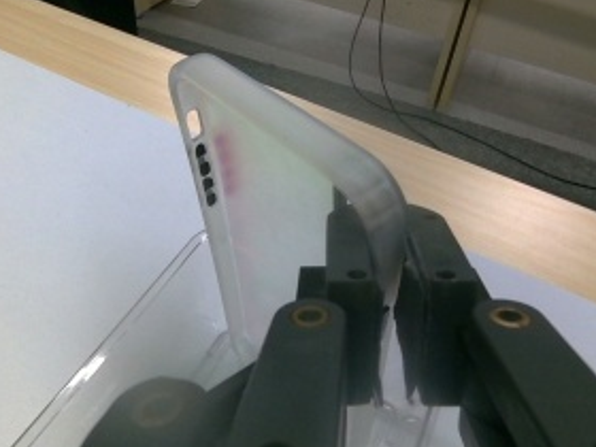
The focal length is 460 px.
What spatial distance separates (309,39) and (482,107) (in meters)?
0.704

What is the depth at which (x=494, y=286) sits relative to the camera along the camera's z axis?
247 millimetres

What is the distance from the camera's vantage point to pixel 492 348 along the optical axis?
0.198ft

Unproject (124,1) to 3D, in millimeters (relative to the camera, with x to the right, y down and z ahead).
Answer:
(-463, -599, 1270)

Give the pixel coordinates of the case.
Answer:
(284, 194)

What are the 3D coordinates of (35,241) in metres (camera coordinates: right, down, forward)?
(-0.139, 0.009, 0.258)

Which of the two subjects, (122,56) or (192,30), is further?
(192,30)

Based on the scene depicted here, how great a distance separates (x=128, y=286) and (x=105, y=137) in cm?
11.9

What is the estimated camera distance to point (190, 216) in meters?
0.271

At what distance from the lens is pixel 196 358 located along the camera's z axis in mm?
218

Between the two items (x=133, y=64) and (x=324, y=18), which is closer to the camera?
(x=133, y=64)

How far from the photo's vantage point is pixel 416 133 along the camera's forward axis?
4.779ft

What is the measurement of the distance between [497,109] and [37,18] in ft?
4.539

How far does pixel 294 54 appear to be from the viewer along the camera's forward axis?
5.550ft

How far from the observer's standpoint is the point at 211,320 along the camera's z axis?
0.230 meters

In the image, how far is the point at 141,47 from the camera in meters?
0.424

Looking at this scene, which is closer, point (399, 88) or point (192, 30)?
point (399, 88)

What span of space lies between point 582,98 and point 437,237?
72.24 inches
